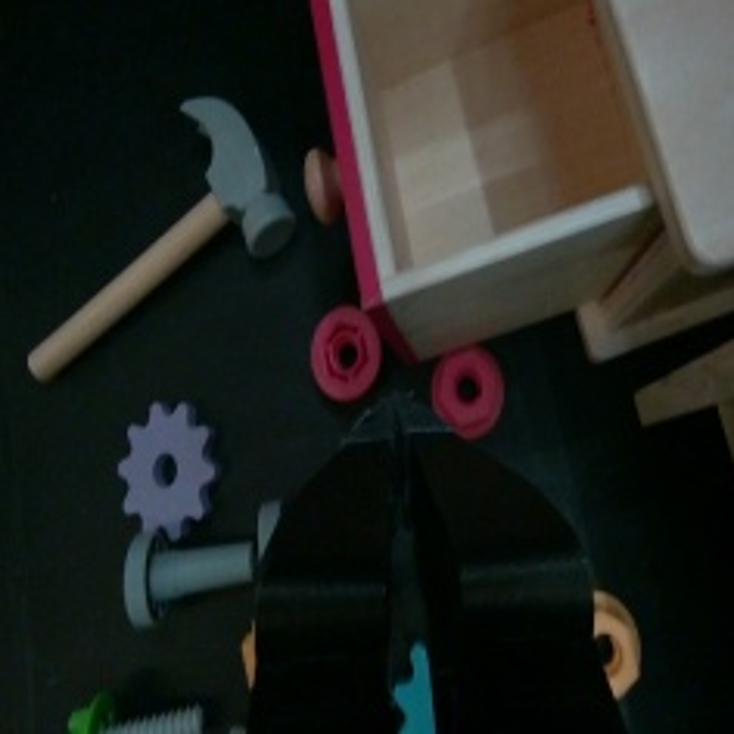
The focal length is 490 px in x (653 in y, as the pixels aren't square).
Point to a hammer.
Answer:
[197, 209]

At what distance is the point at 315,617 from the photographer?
70 mm

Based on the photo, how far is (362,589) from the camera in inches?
2.79

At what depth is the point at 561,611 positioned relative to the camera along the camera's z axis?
7.1 cm

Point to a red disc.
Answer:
[461, 387]

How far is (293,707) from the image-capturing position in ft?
0.218

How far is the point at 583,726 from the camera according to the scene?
0.209ft

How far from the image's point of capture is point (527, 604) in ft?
0.232

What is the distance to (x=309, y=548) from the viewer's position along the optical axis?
0.076 metres

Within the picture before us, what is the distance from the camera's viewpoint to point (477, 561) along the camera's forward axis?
7.3cm

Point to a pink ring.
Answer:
[349, 353]
